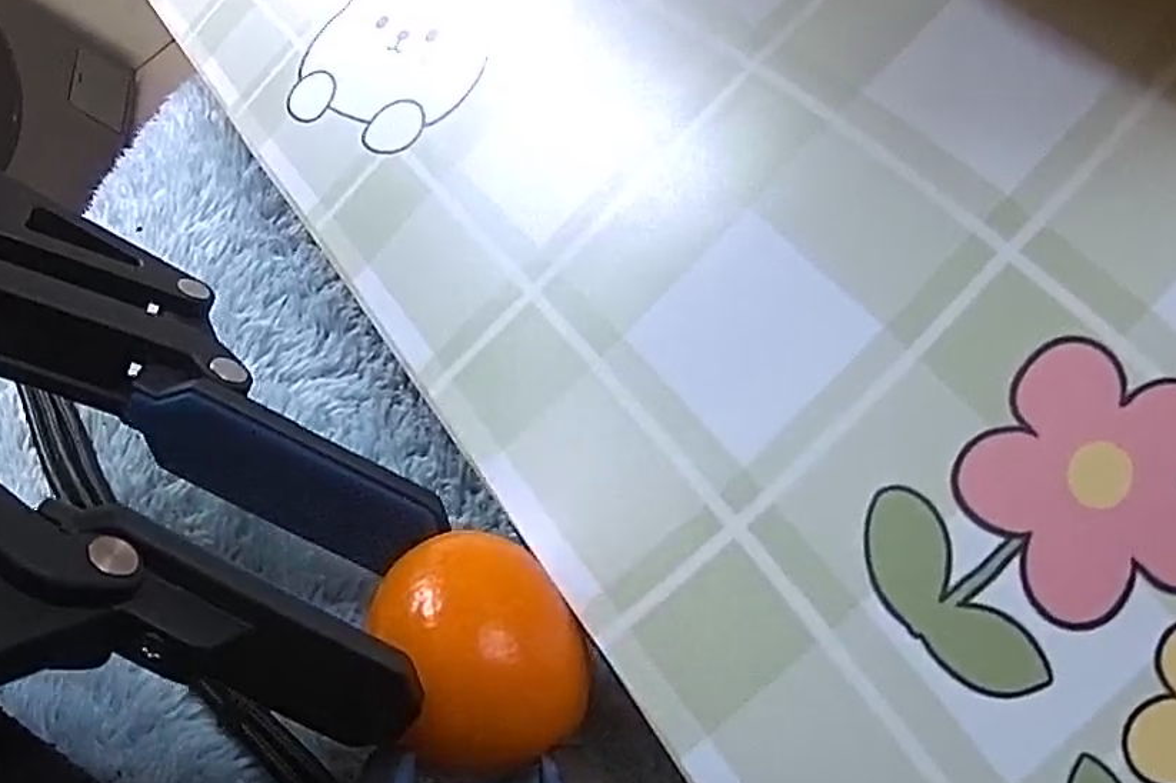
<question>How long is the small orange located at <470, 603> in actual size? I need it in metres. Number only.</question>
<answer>0.039</answer>
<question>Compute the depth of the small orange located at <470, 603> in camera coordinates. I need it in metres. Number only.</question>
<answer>0.160</answer>
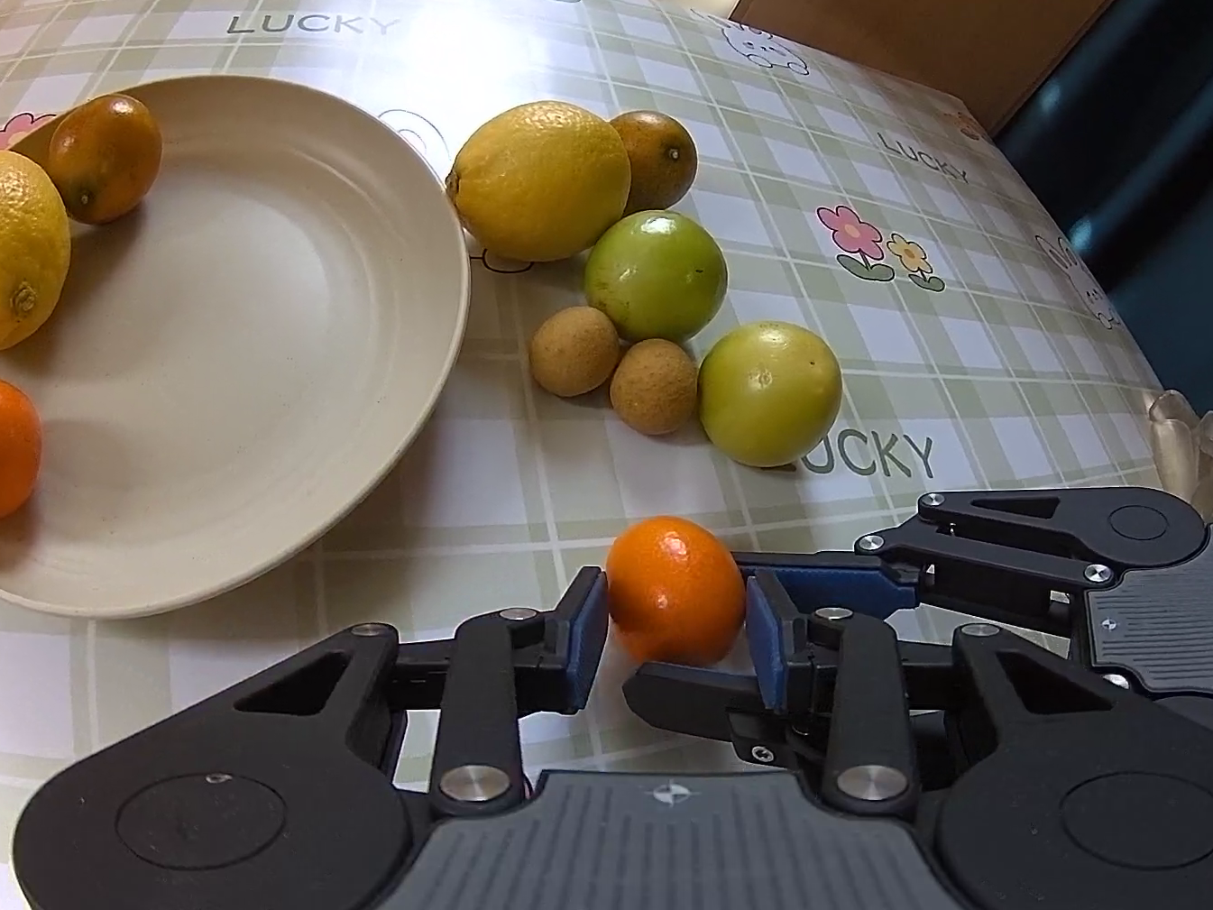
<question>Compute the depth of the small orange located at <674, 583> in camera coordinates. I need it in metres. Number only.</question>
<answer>0.151</answer>
